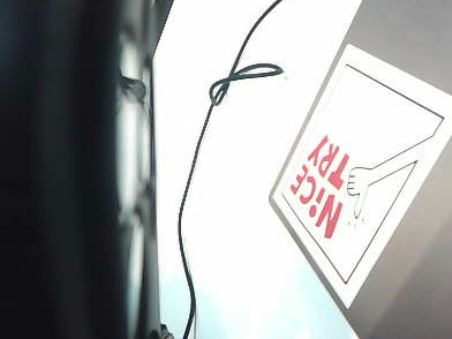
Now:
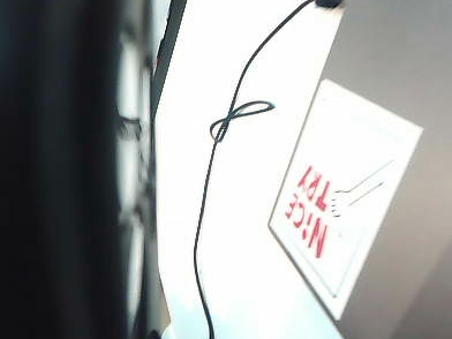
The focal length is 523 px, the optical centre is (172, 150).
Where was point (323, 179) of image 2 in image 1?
[340, 152]
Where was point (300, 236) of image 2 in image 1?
[307, 213]
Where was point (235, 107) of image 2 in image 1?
[238, 69]
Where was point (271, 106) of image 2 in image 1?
[279, 70]
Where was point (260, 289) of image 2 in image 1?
[251, 264]
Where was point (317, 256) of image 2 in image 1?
[327, 236]
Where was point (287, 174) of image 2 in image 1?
[296, 145]
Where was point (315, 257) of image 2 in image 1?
[324, 237]
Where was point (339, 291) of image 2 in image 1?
[352, 276]
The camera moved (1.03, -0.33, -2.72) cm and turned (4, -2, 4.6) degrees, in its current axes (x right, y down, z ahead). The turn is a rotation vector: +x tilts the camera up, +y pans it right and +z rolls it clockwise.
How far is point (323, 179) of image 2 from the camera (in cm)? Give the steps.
Same point in image 1: (340, 152)
Lens distortion: small
With the camera's turn undone = (340, 152) rotated by (-4, 2, -4.6) degrees = (362, 174)
Shift in x = 362 - 323 = 39 px
Pixels from centre = 362 - 172 = 190 px
Depth = (focal length * move right - pixels from centre * move ahead) / shift = (523 * 1.03 - 190 * (-2.72)) / 39 = (538.69 - (-516.8)) / 39 = 1055.49 / 39 = 27.1 cm
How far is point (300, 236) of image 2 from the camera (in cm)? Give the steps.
Same point in image 1: (307, 213)
Lens distortion: small
With the camera's turn undone = (307, 213) rotated by (-4, 2, -4.6) degrees = (334, 239)
Shift in x = 334 - 300 = 34 px
Pixels from centre = 334 - 172 = 162 px
Depth = (focal length * move right - pixels from centre * move ahead) / shift = (523 * 1.03 - 162 * (-2.72)) / 34 = (538.69 - (-440.64)) / 34 = 979.33 / 34 = 28.8 cm
